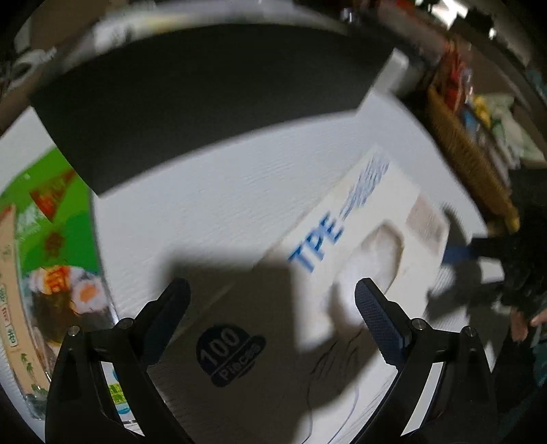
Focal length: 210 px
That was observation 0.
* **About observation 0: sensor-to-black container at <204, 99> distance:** 13.9 centimetres
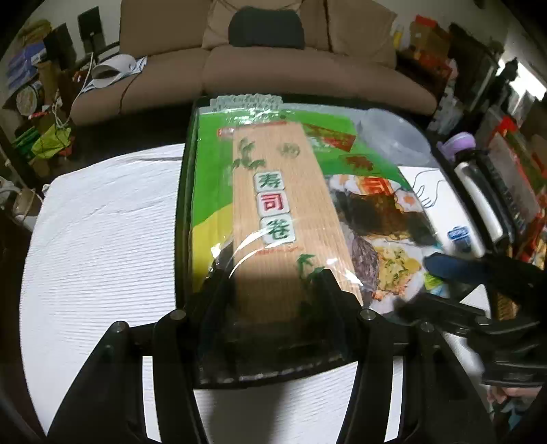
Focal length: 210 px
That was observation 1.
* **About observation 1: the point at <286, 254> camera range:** 12.6 centimetres
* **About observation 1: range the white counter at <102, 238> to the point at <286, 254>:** 26.4 centimetres
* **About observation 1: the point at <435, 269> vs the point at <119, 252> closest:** The point at <435, 269>
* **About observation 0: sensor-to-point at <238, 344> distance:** 12.1 centimetres
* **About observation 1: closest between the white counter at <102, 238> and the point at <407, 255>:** The point at <407, 255>
